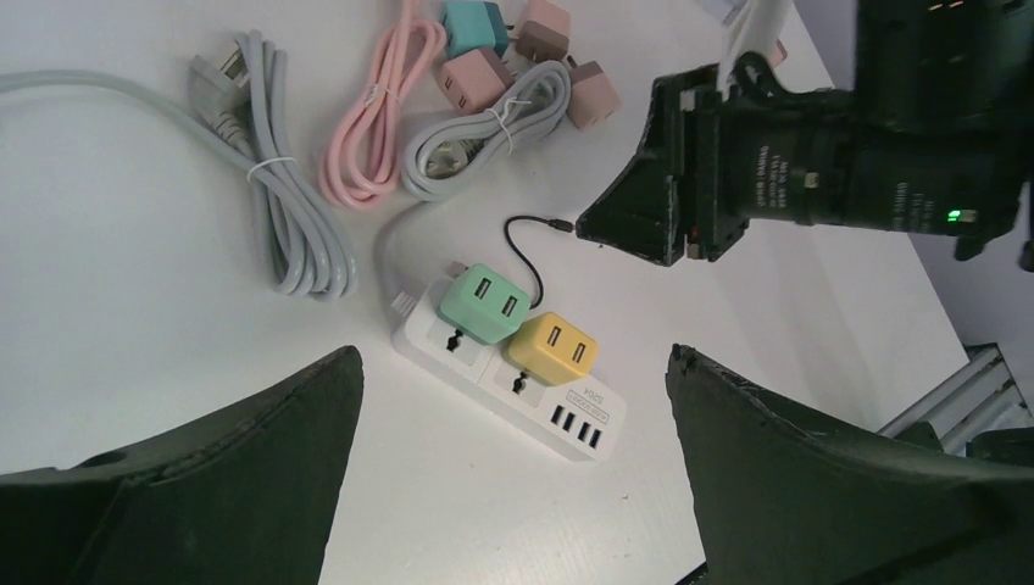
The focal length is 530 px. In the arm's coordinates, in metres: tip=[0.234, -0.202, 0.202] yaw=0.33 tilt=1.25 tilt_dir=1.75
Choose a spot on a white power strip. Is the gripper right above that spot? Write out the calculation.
White power strip: pixel (568, 414)
Going straight down, the gripper lands at: (380, 421)
Error right in the image ≈ 0.113 m
Error up in the image ≈ 0.007 m
Image right, in the arm's axes = (cos(yaw), sin(yaw)) = (cos(0.33), sin(0.33)) = (0.946, 0.324)
Image up, in the arm's axes = (-sin(yaw), cos(yaw)) = (-0.324, 0.946)
Move = error right · image right + error up · image up = 0.113 · (0.946, 0.324) + 0.007 · (-0.324, 0.946) = (0.105, 0.043) m
Goal = tip + move = (0.234, -0.202) + (0.105, 0.043) = (0.339, -0.159) m
Distance to move = √(0.105² + 0.043²) = 0.113 m
Lined up (within 0.02 m)? 0.113 ≥ 0.02, so no
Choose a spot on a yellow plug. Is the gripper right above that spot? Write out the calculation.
Yellow plug: pixel (550, 350)
Going straight down, the gripper lands at: (380, 421)
Error right in the image ≈ 0.077 m
Error up in the image ≈ 0.035 m
Image right, in the arm's axes = (cos(yaw), sin(yaw)) = (cos(0.33), sin(0.33)) = (0.946, 0.324)
Image up, in the arm's axes = (-sin(yaw), cos(yaw)) = (-0.324, 0.946)
Move = error right · image right + error up · image up = 0.077 · (0.946, 0.324) + 0.035 · (-0.324, 0.946) = (0.062, 0.058) m
Goal = tip + move = (0.234, -0.202) + (0.062, 0.058) = (0.296, -0.144) m
Distance to move = √(0.062² + 0.058²) = 0.085 m
Lined up (within 0.02 m)? 0.085 ≥ 0.02, so no
